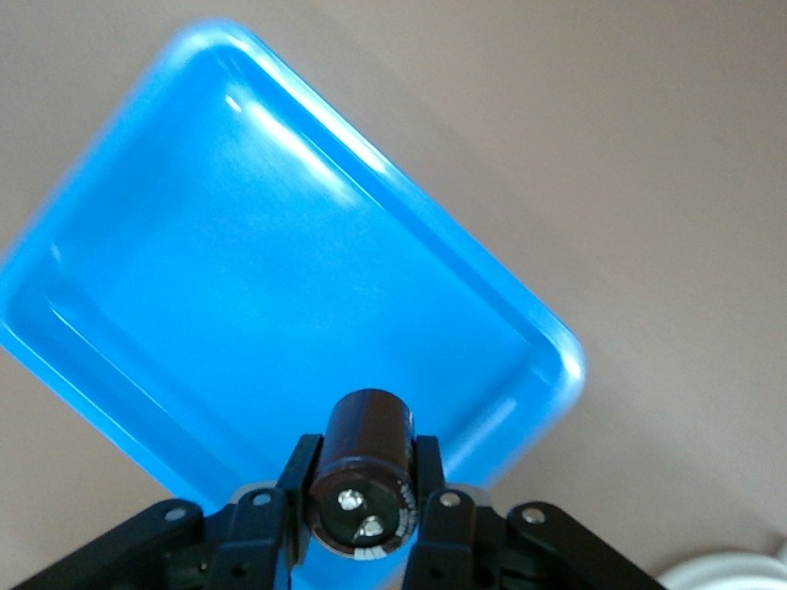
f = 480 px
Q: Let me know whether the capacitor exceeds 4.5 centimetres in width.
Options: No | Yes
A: No
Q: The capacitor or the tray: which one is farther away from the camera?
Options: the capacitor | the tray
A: the tray
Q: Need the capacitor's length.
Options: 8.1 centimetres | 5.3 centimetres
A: 5.3 centimetres
